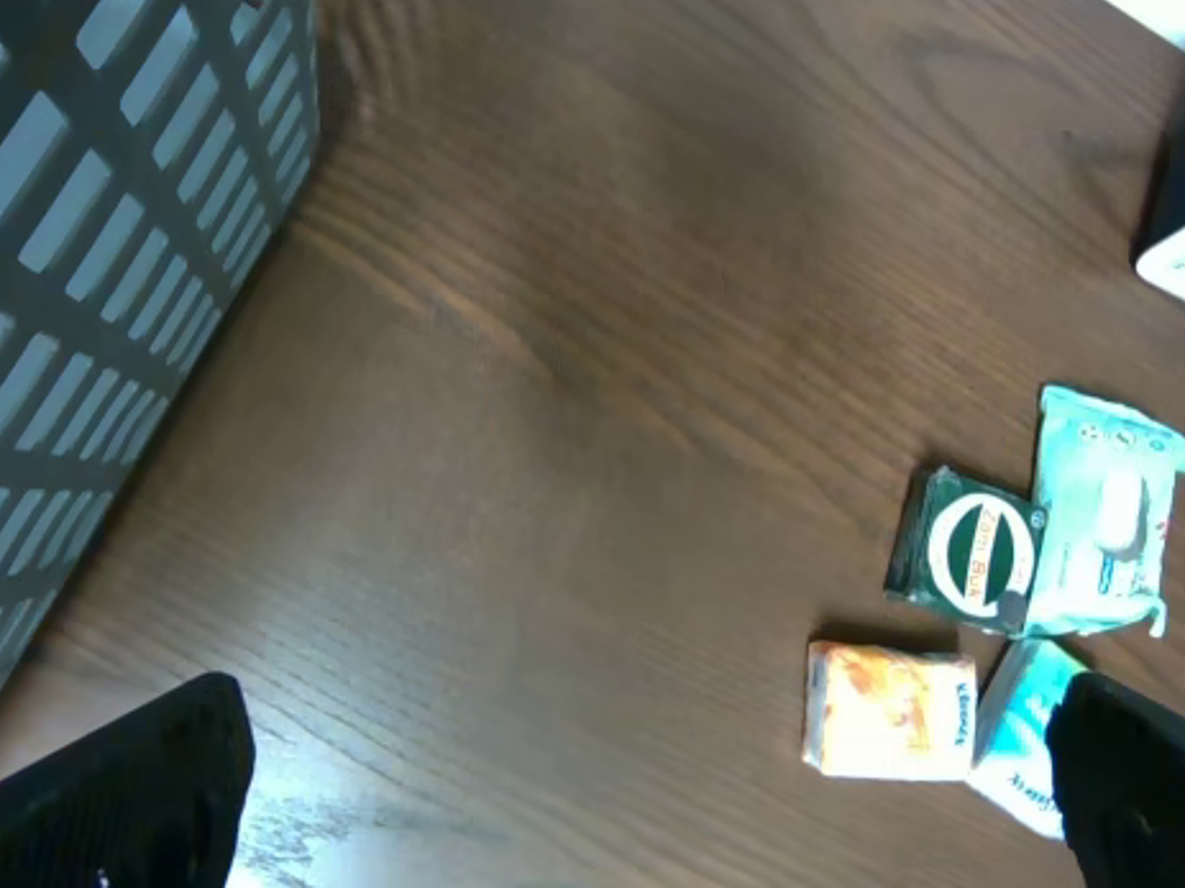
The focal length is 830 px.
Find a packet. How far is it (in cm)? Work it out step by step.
Pixel: (1112, 456)
Edges: (1109, 627), (1128, 407)
Size in pixels = √((1128 − 1109)² + (627 − 407)²) = 221 px
True size ≈ 11.1 cm
Depth = focal length × true size ÷ size in pixels = 830 × 11.1 ÷ 221 = 41.7 cm
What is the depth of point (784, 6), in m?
0.43
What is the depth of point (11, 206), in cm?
16.2
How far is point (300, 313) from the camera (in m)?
0.35
